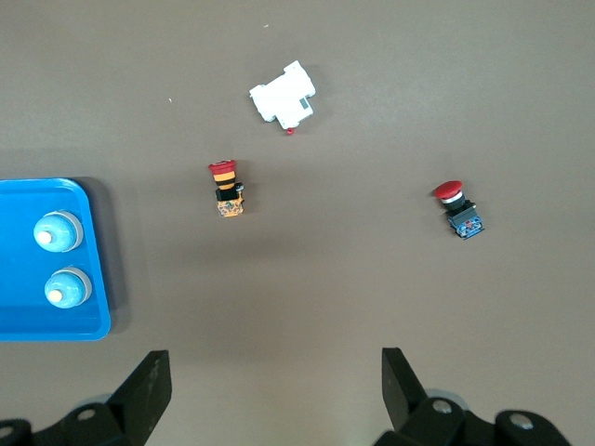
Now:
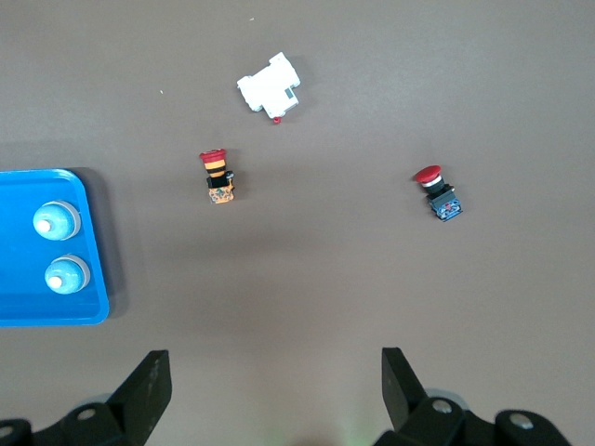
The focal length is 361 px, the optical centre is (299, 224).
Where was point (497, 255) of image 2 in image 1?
[519, 274]
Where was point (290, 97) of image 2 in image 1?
[305, 107]
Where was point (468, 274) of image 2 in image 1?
[487, 294]
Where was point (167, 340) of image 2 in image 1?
[171, 357]
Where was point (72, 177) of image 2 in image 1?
[75, 187]
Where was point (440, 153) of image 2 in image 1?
[460, 168]
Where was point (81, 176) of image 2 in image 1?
[84, 185]
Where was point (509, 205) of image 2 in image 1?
[532, 223]
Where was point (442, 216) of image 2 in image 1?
[463, 234]
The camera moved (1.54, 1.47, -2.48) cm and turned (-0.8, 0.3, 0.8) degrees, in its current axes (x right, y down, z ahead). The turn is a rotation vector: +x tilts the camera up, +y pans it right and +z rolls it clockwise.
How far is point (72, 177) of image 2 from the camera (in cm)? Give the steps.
Match in image 1: (75, 187)
Lens distortion: small
Without the rotation = (75, 187) rotated by (0.8, -0.3, -0.8) degrees = (72, 185)
Disparity in y = 185 - 177 = 8 px, too small to triangulate
Estimated depth ≈ 53.7 cm
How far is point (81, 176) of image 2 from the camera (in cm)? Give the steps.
Match in image 1: (84, 185)
Lens distortion: small
Without the rotation = (84, 185) rotated by (0.8, -0.3, -0.8) degrees = (81, 183)
Disparity in y = 183 - 176 = 7 px, too small to triangulate
Estimated depth ≈ 56.8 cm
